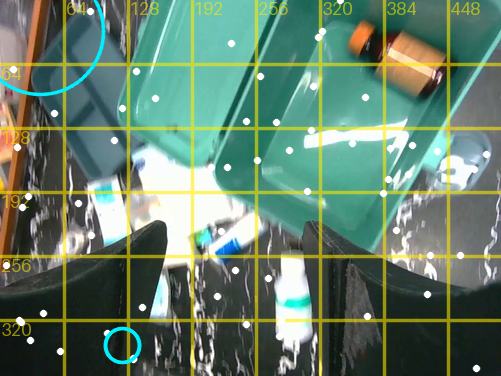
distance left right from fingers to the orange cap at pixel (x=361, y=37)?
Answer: Right: 12.5 cm.
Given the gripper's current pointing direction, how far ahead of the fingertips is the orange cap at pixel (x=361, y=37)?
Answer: 23.6 cm.
